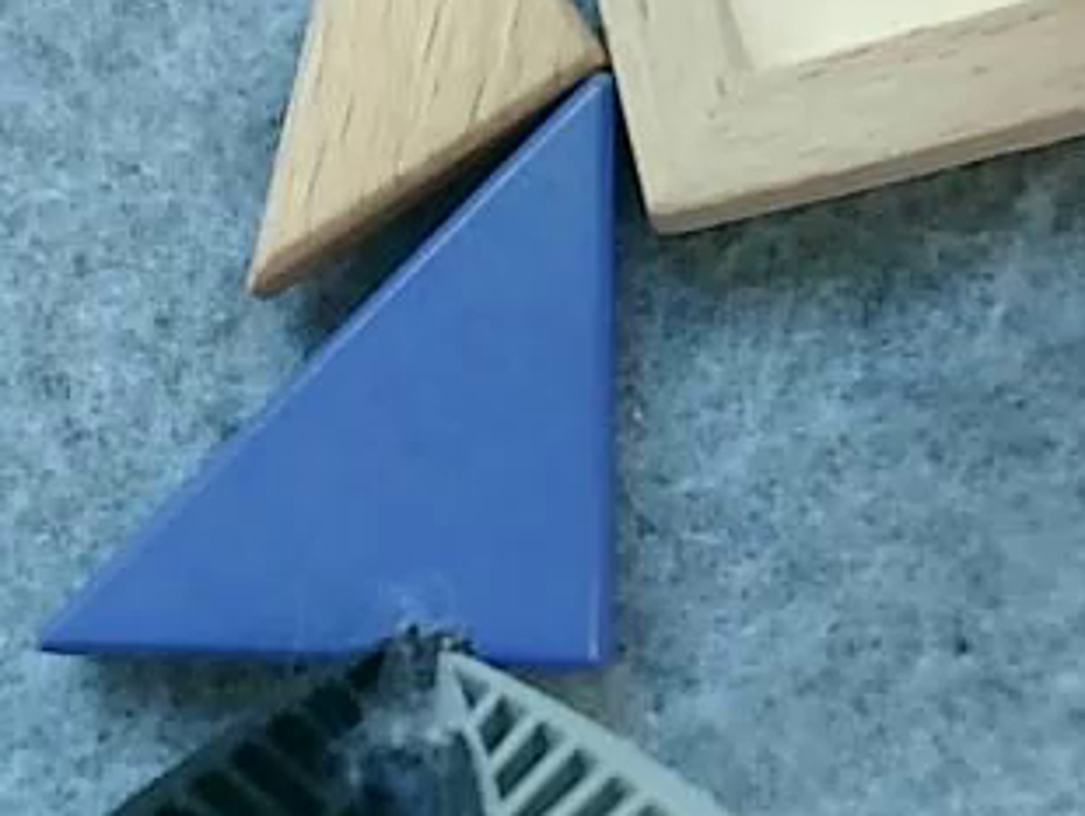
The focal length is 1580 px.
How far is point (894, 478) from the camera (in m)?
0.125
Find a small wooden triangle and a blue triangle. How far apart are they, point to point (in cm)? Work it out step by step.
Small wooden triangle: at (421, 5), depth ≈ 12.5 cm
Blue triangle: at (407, 460), depth ≈ 12.2 cm
Offset across the image ≈ 3.6 cm
Depth offset = 12.5 − 12.2 = 0.3 cm
Distance = √(offset across the image² + depth offset²) = √(3.6² + 0.3²) = 3.6 cm
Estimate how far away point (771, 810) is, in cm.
12.6
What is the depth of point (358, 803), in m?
0.111
